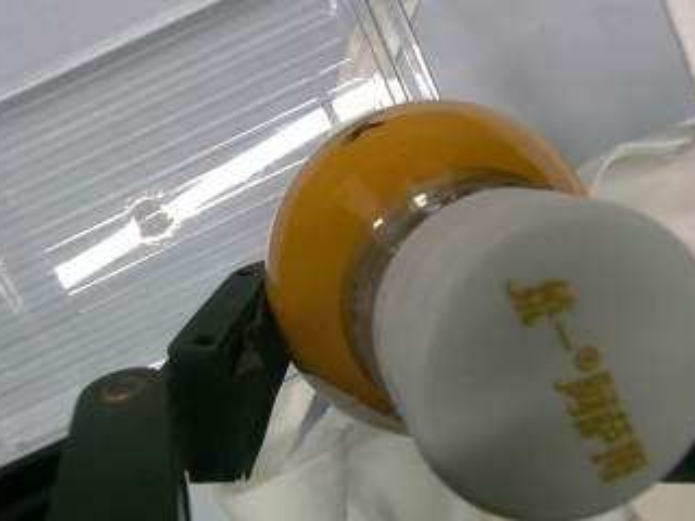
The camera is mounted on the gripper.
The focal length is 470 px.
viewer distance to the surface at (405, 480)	8.2 in.
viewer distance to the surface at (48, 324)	9.4 in.
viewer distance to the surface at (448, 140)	3.1 in.
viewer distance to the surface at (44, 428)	9.7 in.
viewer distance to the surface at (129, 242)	9.1 in.
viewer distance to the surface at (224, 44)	8.5 in.
